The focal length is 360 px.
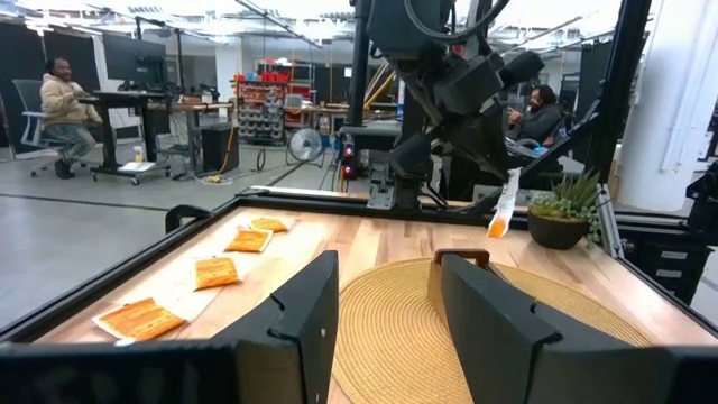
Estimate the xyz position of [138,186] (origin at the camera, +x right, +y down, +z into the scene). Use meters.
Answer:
(-2.096, -0.177, 3.382)

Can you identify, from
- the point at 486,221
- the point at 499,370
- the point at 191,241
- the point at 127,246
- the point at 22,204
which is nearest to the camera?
the point at 499,370

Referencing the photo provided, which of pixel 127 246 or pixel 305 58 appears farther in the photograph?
pixel 305 58

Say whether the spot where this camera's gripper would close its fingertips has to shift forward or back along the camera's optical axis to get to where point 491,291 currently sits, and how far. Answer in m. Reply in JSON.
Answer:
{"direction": "back", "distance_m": 0.029}

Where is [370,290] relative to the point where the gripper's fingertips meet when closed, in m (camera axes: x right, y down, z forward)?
(0.002, 0.094, 0.377)

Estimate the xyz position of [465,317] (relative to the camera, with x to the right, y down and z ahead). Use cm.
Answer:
(2.5, 2.7, 8.8)

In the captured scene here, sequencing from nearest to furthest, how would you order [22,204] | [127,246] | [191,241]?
[191,241] < [127,246] < [22,204]

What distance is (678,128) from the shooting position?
3.160 meters

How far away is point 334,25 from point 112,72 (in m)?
2.581

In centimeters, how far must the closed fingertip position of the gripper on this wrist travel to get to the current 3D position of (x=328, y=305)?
3.2

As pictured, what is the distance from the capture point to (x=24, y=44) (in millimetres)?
3518

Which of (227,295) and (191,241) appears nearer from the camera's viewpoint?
(227,295)

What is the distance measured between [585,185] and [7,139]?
5108mm

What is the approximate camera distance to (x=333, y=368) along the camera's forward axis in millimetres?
354

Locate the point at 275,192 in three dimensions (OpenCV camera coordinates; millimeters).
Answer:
(-197, -30, 829)

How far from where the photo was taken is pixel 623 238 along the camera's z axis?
728mm

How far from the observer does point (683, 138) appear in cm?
313.4

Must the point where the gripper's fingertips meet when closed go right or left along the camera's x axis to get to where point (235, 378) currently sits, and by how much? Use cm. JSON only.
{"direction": "left", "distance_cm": 2.3}

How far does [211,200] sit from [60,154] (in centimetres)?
190.8

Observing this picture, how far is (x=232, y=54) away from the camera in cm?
473.6

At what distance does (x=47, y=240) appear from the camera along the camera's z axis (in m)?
2.312

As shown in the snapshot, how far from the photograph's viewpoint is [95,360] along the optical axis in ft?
0.114

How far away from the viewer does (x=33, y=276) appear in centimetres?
192.1

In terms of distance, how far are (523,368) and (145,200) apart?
3.537 m

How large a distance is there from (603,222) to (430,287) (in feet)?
1.318

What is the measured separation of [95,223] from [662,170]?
472.4cm

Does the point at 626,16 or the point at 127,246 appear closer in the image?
the point at 626,16
